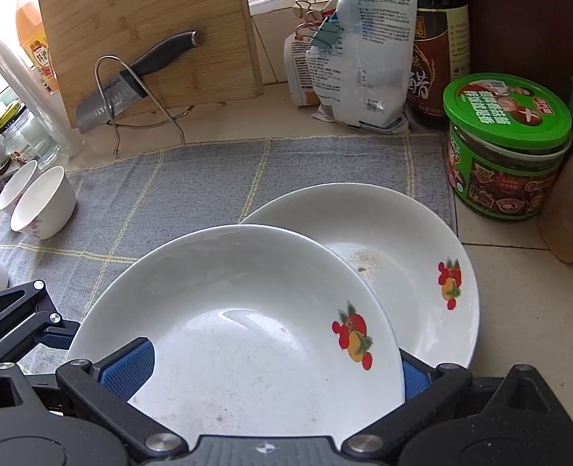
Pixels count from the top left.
**Give me the depth of point 51,38. I need it in inches.**
Approx. 14.9 inches.

**Give me the depth of point 225,207. I need it in inches.**
Approx. 12.7 inches.

**Give me the depth of point 269,238. I need it in inches.**
Approx. 6.2 inches.

**Give me the depth of point 245,85. I need it in inches.**
Approx. 13.0 inches.

**Give me the depth of point 402,409. I need it in inches.**
Approx. 2.6 inches.

**Give me the depth of point 225,200. I need it in inches.**
Approx. 13.0 inches.

